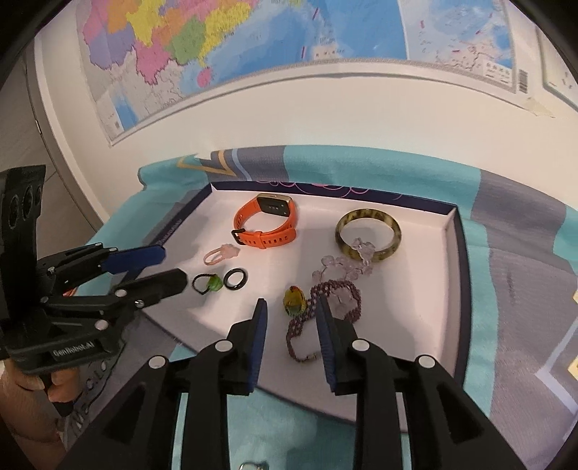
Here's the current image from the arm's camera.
In a NumPy image array indexed as img[row, col] with row 0 at the top, is the row index of the orange smartwatch larger than that of the yellow charm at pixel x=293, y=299?
No.
Could the robot's hand less easily wrap fully around the orange smartwatch than around the yellow charm?
Yes.
Would a sticker reading 'bigger of the pair' be misplaced if it went on the yellow charm rather than the orange smartwatch?
Yes.
